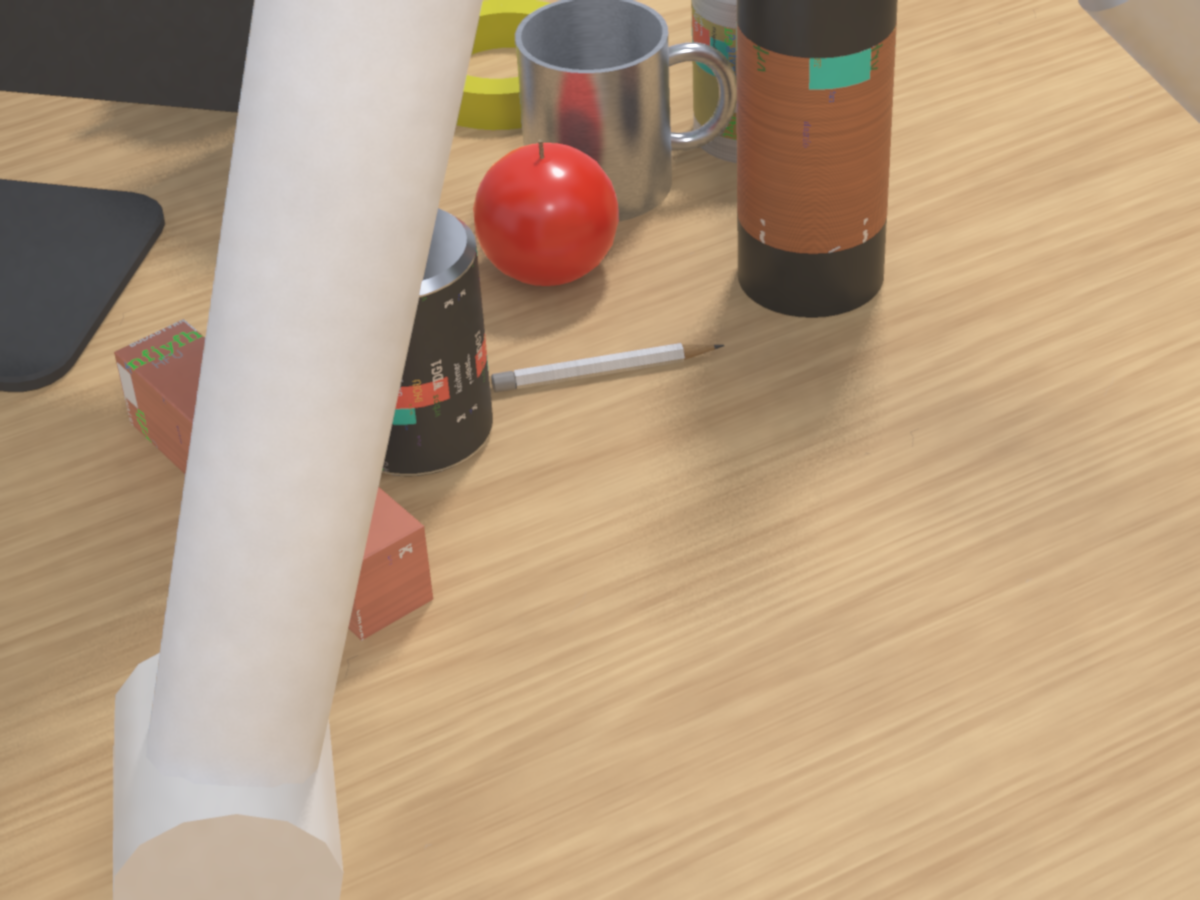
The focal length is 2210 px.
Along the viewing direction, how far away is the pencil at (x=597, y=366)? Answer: about 1086 millimeters
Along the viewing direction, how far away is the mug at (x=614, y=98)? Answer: about 1144 millimeters
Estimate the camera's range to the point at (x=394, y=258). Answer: about 548 millimeters
